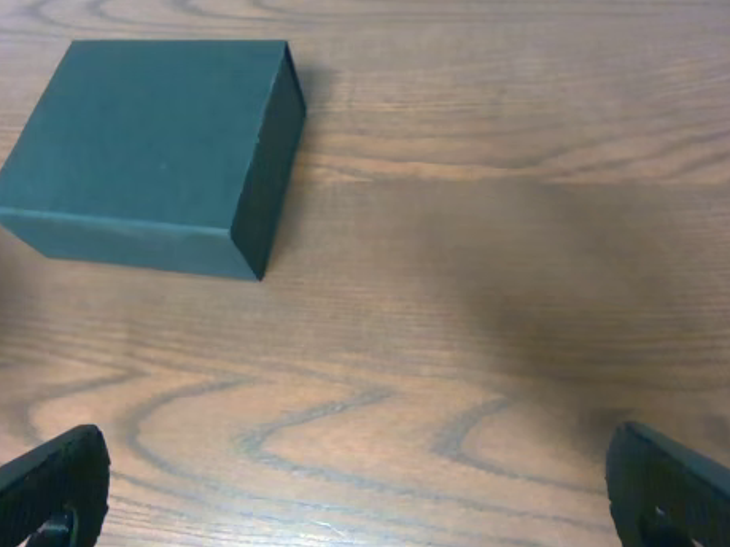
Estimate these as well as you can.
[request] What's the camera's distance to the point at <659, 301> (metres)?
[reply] Maybe 0.373 meters.
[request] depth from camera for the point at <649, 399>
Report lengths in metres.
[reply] Somewhere near 0.347 meters.
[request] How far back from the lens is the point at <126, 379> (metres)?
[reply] The depth is 0.394 meters.
